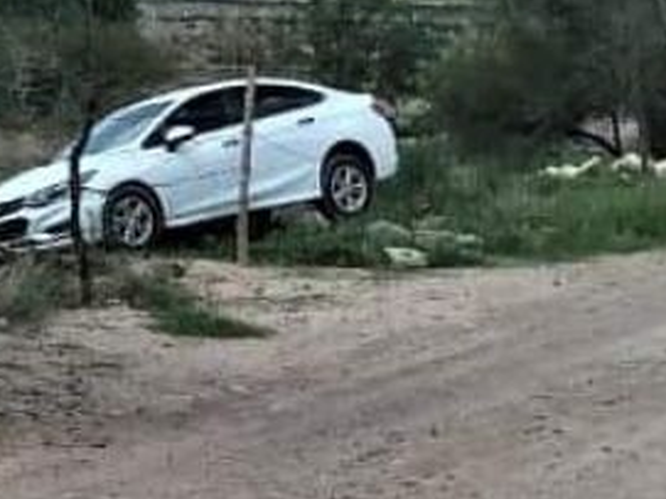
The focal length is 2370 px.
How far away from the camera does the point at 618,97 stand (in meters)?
41.9

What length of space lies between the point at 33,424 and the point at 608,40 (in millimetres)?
30729

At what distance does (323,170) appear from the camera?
2335 cm

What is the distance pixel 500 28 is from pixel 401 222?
850 inches

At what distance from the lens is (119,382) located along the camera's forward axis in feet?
46.1

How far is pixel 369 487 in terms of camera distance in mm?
10607

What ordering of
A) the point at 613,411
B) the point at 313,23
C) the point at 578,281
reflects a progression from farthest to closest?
the point at 313,23
the point at 578,281
the point at 613,411

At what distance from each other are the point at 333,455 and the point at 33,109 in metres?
9.53

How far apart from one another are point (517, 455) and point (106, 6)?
1498 centimetres

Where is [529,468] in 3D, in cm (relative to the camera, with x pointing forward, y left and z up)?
(1110, -89, -100)

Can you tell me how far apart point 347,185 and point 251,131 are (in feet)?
9.13

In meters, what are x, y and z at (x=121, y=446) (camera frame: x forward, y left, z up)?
(11.76, 1.04, -0.97)

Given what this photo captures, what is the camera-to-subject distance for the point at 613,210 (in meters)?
24.0

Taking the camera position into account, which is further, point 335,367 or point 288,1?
point 288,1

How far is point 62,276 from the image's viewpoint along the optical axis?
18.0m

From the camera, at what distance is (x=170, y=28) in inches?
1159

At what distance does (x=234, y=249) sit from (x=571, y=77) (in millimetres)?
22519

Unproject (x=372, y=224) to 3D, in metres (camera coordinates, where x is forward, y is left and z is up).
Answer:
(22.31, -0.36, 0.23)

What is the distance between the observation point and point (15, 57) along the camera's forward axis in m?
19.3

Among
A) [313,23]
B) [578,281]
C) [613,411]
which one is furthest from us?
[313,23]

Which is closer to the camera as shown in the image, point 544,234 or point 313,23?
point 544,234

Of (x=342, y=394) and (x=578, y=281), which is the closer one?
(x=342, y=394)

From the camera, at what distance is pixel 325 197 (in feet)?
76.6
